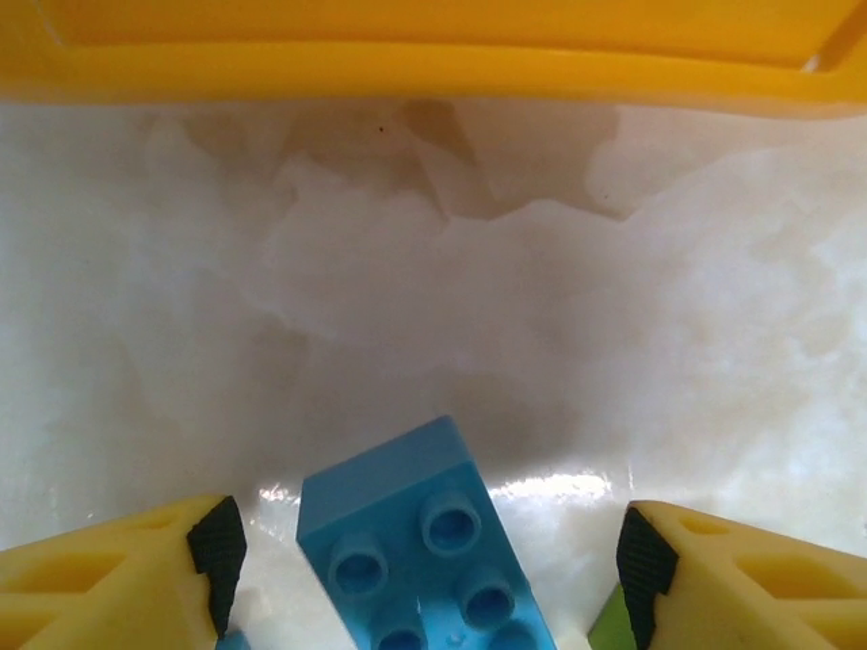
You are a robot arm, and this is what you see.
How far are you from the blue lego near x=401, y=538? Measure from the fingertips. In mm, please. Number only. 11
